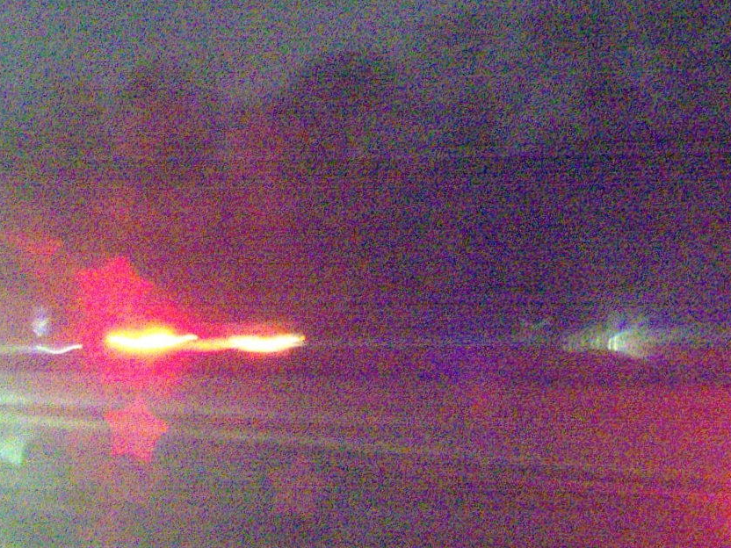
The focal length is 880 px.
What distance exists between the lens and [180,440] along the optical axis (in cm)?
1320

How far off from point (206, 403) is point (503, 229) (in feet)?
118

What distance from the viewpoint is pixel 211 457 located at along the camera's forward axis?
1121 centimetres

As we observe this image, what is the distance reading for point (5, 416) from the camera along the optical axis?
1547 centimetres

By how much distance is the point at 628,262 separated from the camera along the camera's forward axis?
39.6m

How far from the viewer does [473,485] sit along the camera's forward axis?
32.5 feet

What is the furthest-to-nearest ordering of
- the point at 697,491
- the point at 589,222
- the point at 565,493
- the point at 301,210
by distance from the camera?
the point at 301,210, the point at 589,222, the point at 565,493, the point at 697,491

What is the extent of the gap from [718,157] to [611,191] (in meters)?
9.20

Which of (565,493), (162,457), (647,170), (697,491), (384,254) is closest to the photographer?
(697,491)

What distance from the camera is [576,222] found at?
146 ft

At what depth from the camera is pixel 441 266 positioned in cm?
4536

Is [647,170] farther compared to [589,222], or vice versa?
[647,170]

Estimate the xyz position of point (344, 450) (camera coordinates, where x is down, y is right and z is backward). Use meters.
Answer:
(2.31, -0.29, -11.82)

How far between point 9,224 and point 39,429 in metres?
63.4

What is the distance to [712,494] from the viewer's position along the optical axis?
274 cm

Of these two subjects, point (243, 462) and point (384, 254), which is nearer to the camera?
point (243, 462)

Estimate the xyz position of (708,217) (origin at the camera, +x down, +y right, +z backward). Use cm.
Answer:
(-216, 1386, -4046)

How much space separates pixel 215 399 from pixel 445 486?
3.94 m

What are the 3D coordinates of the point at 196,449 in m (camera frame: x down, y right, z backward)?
(2.35, -2.31, -11.79)

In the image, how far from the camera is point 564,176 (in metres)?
45.5

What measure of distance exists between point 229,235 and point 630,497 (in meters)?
51.1

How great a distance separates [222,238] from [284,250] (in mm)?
6320

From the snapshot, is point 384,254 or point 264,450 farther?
point 384,254
